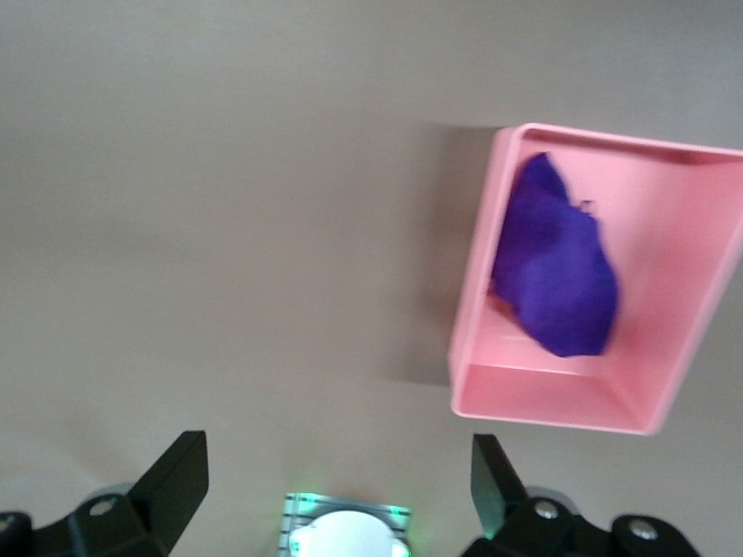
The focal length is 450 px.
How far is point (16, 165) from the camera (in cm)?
50.5
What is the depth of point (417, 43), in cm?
45.5
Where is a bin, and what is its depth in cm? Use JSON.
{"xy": [468, 325], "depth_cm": 48.6}
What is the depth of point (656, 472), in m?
0.673
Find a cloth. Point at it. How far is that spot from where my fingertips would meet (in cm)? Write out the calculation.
Where the fingertips would meet: at (344, 443), depth ≈ 16.4 cm
Cloth: at (556, 277), depth ≈ 51.8 cm
Forward = object depth − fingertip depth = 51.8 − 16.4 = 35.4 cm
Right of the fingertips ≈ 22.1 cm
Down from the fingertips ≈ -6.3 cm
Distance = √(forward² + right² + down²) = √(35.4² + 22.1² + (-6.3)²) = 42.2 cm
